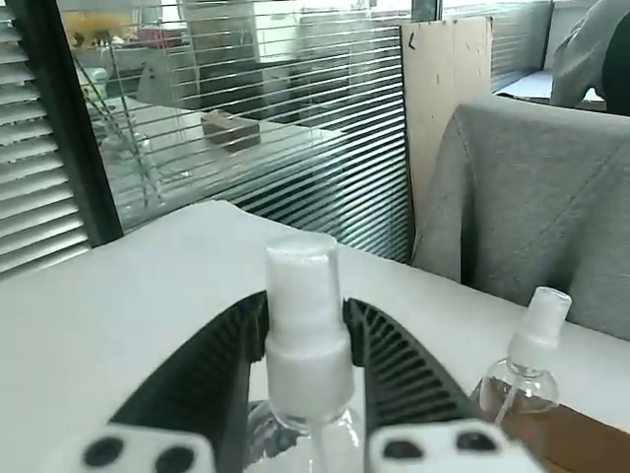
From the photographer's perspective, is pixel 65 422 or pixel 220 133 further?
pixel 220 133

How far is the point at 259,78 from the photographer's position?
0.89 metres

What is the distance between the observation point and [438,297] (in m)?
0.53

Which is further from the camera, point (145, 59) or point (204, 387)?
point (145, 59)

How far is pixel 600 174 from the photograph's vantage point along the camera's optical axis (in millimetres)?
414

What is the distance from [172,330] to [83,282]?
17.7cm

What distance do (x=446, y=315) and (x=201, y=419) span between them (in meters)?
0.44

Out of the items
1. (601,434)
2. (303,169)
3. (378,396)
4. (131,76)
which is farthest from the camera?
(303,169)

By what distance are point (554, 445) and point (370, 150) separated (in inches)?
38.76

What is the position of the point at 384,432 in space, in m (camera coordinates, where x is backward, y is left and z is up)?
(-0.081, -0.011, -0.036)

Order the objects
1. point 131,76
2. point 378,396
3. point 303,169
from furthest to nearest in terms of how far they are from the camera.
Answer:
point 303,169
point 131,76
point 378,396

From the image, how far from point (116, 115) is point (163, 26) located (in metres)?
0.16

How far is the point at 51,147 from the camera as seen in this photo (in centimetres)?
61.4

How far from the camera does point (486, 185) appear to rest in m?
0.51

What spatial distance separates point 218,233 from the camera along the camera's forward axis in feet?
2.24

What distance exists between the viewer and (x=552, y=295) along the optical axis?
0.826ft

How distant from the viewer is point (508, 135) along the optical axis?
1.540 feet

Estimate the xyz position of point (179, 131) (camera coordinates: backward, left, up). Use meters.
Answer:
(-0.790, 0.256, 0.187)

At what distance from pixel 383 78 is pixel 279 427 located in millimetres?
1160

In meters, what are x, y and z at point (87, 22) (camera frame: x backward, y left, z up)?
(-0.627, 0.334, 0.303)

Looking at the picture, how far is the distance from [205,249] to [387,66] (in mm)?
794

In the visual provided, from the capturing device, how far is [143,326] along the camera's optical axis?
490mm

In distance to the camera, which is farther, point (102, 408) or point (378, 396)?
point (102, 408)
